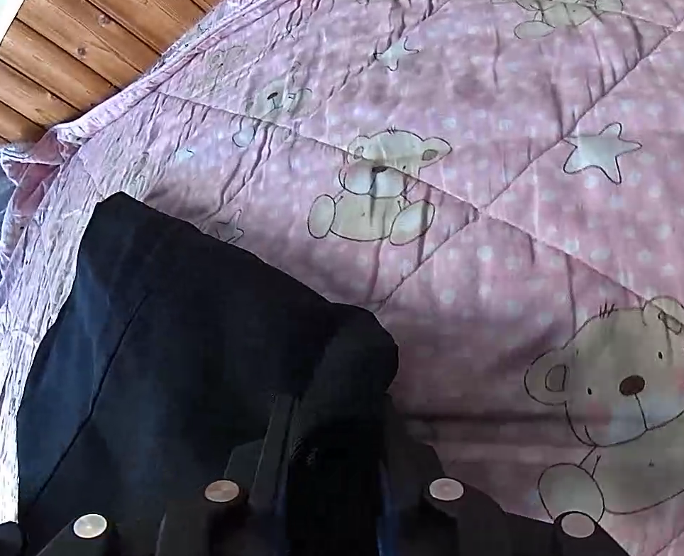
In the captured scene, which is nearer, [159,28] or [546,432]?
[546,432]

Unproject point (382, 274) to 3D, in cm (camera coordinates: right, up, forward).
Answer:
(1.4, 0.1, 14.9)

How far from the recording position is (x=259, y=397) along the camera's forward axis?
13.6 cm

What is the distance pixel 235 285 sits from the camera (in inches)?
6.25

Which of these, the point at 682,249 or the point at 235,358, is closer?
the point at 682,249

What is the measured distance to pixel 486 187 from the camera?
139 mm

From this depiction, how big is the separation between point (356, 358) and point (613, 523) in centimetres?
8.0

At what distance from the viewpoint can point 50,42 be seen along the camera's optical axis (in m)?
0.41

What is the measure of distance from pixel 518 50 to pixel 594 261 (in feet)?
0.33

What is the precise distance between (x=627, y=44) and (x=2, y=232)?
2.793 feet

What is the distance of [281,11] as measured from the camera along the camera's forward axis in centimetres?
31.0

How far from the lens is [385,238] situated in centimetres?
15.5

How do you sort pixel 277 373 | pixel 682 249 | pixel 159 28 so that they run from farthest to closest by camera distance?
1. pixel 159 28
2. pixel 277 373
3. pixel 682 249

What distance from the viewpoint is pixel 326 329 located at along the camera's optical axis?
0.13 metres

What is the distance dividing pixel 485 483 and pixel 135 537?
0.09 m

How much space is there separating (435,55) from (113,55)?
0.46 metres

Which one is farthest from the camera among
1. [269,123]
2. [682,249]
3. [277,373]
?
[269,123]

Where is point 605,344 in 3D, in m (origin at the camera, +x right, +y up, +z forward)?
(0.069, -0.017, 0.098)

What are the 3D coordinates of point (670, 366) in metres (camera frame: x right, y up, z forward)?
(0.082, -0.021, 0.085)

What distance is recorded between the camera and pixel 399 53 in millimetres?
197

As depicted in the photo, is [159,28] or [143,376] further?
[159,28]

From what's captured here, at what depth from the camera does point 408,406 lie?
12.3 cm

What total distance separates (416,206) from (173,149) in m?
0.23
